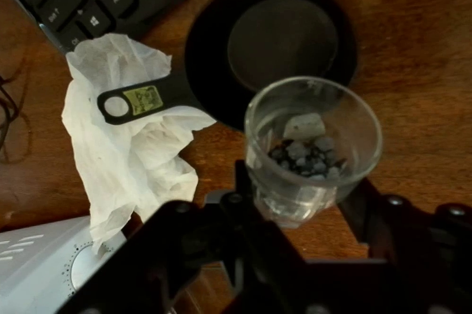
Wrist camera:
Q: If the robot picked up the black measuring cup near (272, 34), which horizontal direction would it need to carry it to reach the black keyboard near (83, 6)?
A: Left.
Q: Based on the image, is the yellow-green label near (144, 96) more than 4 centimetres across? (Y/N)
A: N.
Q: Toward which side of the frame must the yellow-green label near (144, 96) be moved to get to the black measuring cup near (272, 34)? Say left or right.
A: Right.
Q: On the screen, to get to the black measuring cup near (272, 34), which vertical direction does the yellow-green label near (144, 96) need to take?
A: Up.
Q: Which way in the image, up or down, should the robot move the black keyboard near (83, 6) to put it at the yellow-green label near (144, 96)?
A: Down.
